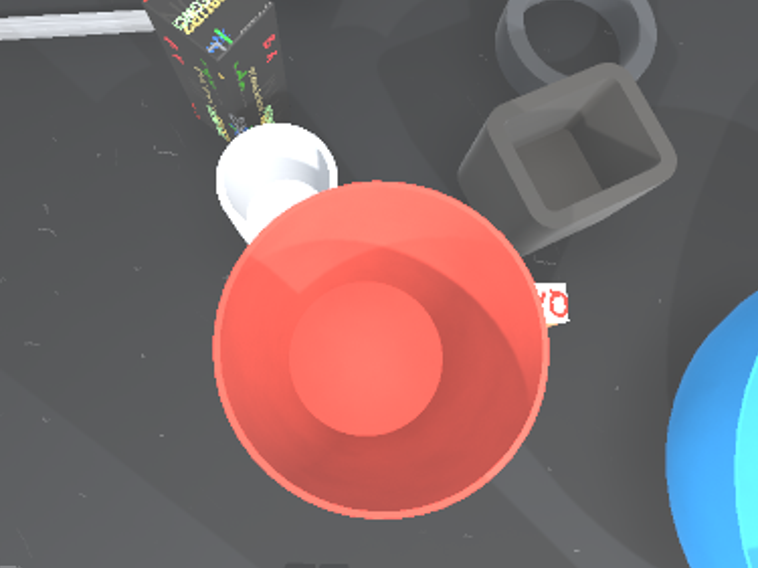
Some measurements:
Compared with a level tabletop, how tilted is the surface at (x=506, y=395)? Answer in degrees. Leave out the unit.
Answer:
86
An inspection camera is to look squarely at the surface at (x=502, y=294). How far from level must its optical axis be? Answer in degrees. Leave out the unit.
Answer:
4
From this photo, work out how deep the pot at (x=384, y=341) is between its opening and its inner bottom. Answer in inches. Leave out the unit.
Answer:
4.3
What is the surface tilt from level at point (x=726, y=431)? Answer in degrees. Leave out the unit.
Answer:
90
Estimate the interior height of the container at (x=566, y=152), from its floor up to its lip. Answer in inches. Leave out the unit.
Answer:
2.3
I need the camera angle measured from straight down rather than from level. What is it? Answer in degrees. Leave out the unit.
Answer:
12
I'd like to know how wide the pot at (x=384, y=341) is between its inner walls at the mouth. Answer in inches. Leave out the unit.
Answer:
4.9
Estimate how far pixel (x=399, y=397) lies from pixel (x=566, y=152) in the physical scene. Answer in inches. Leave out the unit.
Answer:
7.3
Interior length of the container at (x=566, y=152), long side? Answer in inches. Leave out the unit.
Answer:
2.8
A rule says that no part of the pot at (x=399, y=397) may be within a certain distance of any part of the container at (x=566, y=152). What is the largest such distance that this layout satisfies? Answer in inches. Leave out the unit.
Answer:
1.6
